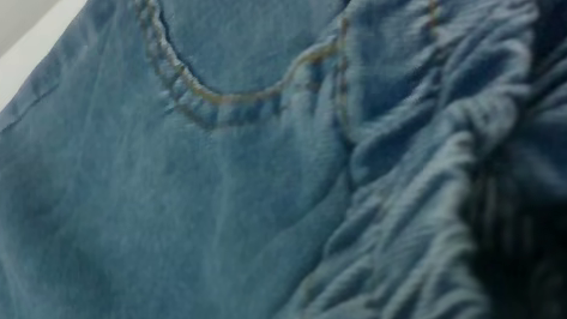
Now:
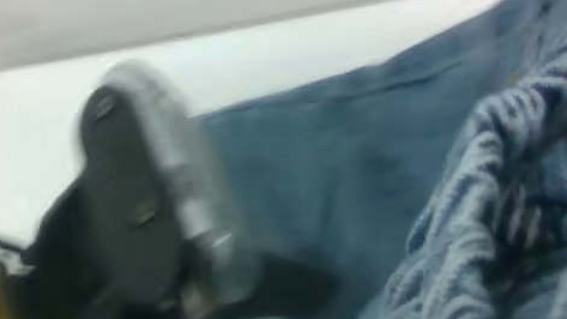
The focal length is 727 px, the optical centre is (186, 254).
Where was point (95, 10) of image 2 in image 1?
out of view
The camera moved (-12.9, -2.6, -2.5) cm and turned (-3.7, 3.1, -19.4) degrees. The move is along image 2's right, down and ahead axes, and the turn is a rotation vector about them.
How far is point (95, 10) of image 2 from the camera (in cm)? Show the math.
In image 1: out of view, so can't triangulate
Depth ~ 59.4 cm
